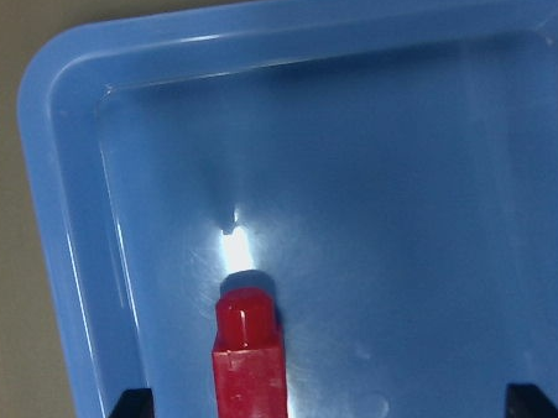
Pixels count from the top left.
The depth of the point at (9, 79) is 26.1 cm.
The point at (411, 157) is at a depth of 26.9 cm.
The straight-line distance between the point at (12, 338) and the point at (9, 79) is 12.3 cm.
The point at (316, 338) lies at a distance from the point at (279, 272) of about 3.8 cm.
